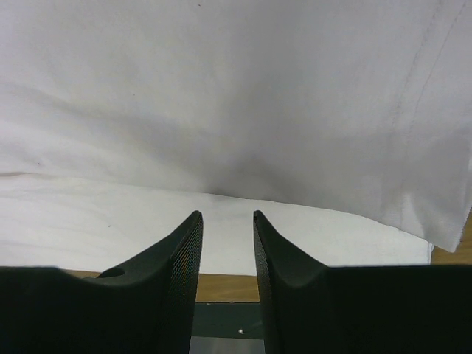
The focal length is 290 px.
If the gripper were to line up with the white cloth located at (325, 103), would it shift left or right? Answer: Right.
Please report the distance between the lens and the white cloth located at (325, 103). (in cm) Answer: 11.6 centimeters.
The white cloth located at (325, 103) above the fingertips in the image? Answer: Yes.
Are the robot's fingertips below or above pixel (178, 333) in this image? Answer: Above.
